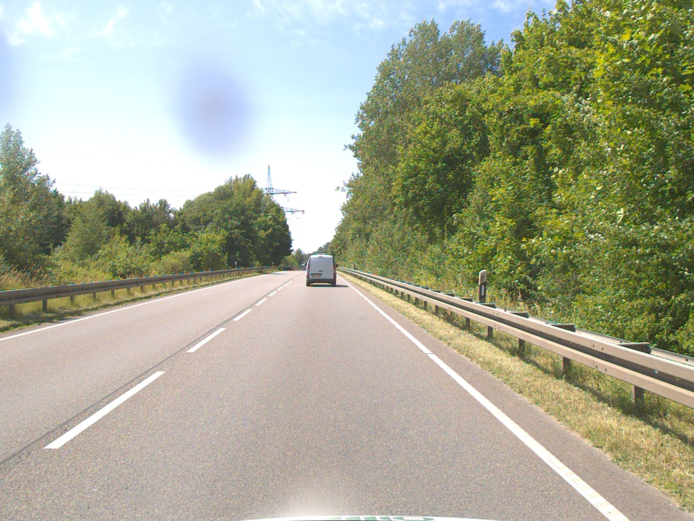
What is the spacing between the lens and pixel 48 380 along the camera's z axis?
8841mm

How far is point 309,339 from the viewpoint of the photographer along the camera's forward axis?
1340cm

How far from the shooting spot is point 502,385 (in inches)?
340

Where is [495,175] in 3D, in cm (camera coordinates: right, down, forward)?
(560, -305, 2643)

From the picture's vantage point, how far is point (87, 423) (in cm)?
653

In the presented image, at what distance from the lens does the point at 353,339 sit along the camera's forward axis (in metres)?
13.5

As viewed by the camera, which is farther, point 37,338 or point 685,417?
point 37,338

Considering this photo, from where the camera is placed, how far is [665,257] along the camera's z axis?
934 cm

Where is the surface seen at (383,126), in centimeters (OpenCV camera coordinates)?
(282, -976, 5365)

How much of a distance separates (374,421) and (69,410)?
307cm

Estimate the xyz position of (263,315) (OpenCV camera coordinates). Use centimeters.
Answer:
(-226, 144, 1909)

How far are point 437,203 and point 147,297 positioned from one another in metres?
17.0

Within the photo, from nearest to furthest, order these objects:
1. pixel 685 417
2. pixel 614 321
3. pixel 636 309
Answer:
pixel 685 417 → pixel 636 309 → pixel 614 321

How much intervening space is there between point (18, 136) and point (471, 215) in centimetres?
1956

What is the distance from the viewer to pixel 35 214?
26968 mm

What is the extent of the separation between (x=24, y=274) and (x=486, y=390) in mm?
24837

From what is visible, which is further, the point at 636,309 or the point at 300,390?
the point at 636,309

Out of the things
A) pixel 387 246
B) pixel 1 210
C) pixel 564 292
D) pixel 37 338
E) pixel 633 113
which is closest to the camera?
pixel 633 113

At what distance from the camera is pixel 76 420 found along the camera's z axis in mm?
6633

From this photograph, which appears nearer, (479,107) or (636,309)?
(636,309)

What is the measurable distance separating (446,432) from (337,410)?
1.26 m

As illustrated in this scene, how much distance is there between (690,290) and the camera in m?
8.59

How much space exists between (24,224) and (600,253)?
22.9m
